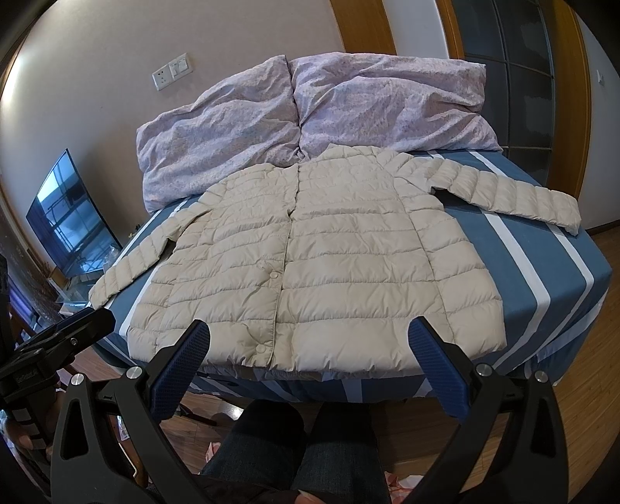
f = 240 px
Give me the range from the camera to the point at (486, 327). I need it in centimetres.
About 19.1 cm

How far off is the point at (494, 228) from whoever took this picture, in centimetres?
About 31.0 cm

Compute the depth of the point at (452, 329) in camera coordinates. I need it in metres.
About 0.210 m

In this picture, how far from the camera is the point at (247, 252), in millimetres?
About 358 mm

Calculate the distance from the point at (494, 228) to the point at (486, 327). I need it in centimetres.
About 20.7 cm

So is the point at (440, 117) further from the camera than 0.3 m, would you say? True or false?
True

